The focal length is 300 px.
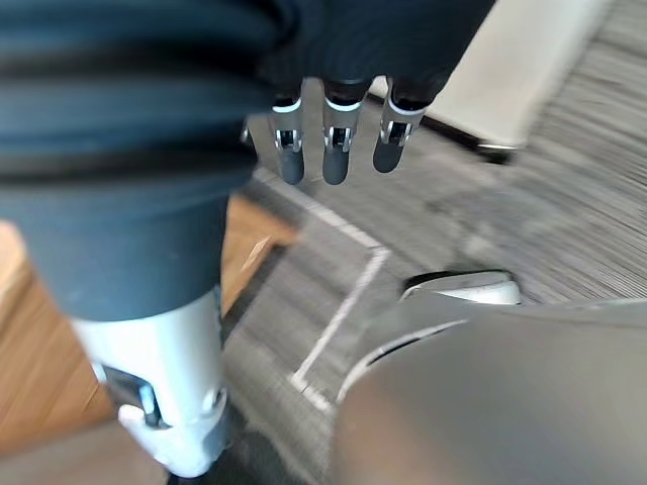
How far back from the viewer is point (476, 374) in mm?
105

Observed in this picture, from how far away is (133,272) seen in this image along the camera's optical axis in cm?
6.6

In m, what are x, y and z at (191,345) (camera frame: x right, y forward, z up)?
(-0.035, 0.086, -0.026)

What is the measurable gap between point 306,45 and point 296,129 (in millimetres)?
91

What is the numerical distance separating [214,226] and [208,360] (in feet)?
0.151

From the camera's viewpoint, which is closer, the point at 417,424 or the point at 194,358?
the point at 194,358

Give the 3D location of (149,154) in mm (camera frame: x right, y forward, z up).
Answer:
(-27, 49, 16)

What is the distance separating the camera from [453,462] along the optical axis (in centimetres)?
8.4

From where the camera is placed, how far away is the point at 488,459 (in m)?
0.077

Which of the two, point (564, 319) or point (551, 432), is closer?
point (551, 432)

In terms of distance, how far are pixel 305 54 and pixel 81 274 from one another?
0.069m

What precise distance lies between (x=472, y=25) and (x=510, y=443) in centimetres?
10.2

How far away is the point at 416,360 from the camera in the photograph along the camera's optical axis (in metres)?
0.171

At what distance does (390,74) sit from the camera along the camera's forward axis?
0.257 ft

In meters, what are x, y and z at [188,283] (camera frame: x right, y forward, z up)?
(-0.031, 0.075, -0.007)

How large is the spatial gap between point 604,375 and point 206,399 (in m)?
0.108

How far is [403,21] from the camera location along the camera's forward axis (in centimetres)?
6.2

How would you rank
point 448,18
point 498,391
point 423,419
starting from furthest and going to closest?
point 423,419
point 498,391
point 448,18

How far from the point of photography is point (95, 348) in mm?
82

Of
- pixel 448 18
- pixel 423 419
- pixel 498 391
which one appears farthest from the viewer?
pixel 423 419

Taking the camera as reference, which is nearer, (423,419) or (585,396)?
(585,396)

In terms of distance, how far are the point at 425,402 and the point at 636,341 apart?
7.9 cm

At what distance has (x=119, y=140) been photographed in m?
0.050
